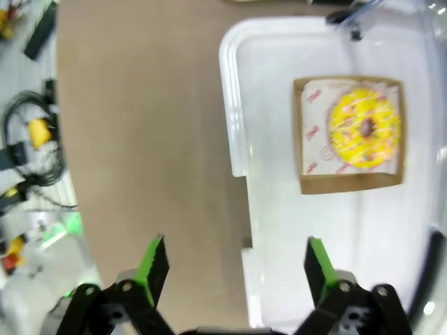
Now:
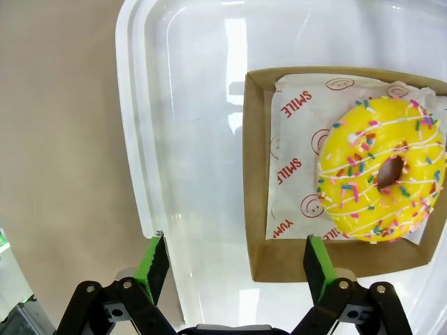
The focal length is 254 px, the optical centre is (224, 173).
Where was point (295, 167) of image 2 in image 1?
[315, 131]
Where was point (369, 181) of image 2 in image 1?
[356, 129]
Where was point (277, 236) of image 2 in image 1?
[309, 172]
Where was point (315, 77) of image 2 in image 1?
[323, 81]
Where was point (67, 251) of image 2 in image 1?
[149, 213]
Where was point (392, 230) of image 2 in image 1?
[373, 157]
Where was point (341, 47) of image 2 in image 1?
[334, 66]
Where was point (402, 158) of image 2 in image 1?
[372, 118]
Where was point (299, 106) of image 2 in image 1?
[315, 97]
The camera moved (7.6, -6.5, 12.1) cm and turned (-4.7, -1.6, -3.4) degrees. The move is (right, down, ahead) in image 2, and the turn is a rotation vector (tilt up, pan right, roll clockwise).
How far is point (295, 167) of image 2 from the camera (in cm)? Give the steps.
In image 1: (315, 131)
Lens distortion: too large to triangulate
Depth ~ 16.5 cm
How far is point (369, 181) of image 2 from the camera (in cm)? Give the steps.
In image 1: (356, 129)
Lens distortion: too large to triangulate
Depth ~ 12.7 cm
